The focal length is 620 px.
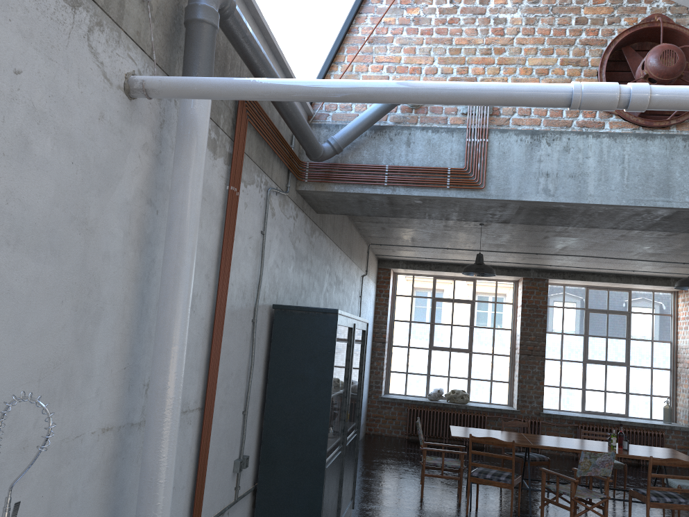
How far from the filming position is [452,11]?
601 centimetres

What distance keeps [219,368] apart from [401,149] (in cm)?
278

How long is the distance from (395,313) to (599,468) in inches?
305

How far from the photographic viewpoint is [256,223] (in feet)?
15.5

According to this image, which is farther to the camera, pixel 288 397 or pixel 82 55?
pixel 288 397

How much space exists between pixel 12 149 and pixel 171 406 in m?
1.29

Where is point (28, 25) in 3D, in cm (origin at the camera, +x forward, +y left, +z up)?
(207, 106, 78)

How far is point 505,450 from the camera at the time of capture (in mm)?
12895

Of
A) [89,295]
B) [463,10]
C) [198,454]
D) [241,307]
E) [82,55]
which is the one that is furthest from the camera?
[463,10]

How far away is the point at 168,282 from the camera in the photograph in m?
2.81

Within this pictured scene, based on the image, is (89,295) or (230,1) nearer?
(89,295)

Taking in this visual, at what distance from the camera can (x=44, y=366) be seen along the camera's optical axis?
2272 mm

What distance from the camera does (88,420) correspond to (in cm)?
259

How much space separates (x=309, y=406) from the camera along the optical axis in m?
5.06

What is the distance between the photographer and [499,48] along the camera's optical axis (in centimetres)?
590

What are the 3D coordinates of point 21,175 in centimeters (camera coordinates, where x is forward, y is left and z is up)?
(208, 109, 28)

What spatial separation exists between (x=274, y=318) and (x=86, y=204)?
9.44 ft

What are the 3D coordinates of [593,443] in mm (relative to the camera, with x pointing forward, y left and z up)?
(8553, -3459, -2572)

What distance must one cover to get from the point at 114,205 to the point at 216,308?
1.34m

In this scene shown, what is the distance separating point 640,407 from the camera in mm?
13605

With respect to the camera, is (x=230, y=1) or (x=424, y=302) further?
(x=424, y=302)

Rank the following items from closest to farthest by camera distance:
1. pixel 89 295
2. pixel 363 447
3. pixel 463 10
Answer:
1. pixel 89 295
2. pixel 463 10
3. pixel 363 447

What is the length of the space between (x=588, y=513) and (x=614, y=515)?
0.38 m
